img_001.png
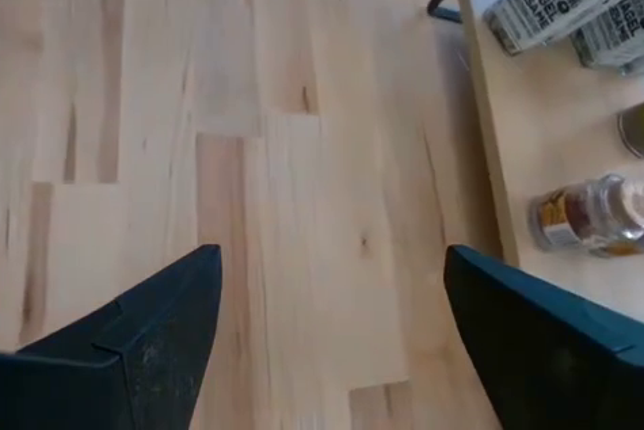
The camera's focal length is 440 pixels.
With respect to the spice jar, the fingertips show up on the left side of the frame.
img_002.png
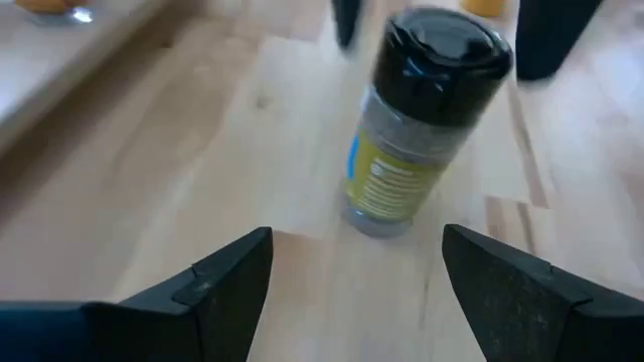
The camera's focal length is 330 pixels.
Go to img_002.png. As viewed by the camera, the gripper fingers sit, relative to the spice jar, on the left.
